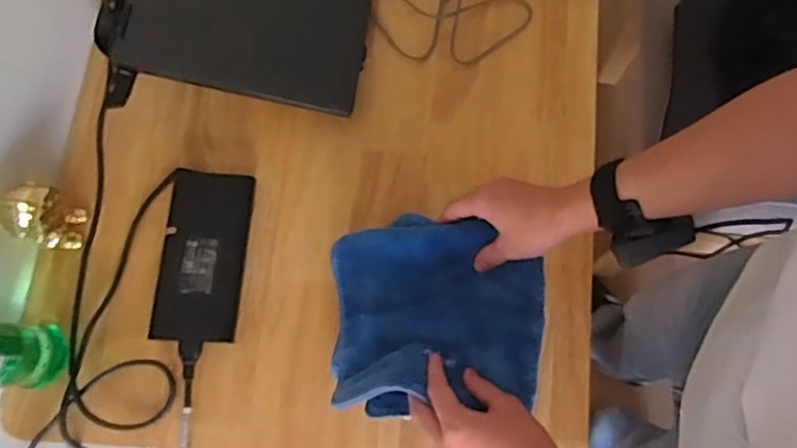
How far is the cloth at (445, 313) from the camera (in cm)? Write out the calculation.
Opposite edges: (338, 316), (544, 316)
Physical size ~ 19.5 cm
Size in pixels = 544 - 338 = 206 px
Focal length ~ 660 px
Depth = focal length * physical size / size in pixels = 660 * 19.5 / 206 = 62.5 cm
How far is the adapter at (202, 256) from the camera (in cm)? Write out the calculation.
Opposite edges: (214, 173), (190, 341)
Physical size ~ 18.3 cm
Size in pixels = sqrt((214 - 190)**2 + (341 - 173)**2) = 170 px
Depth = focal length * physical size / size in pixels = 660 * 18.3 / 170 = 71.0 cm
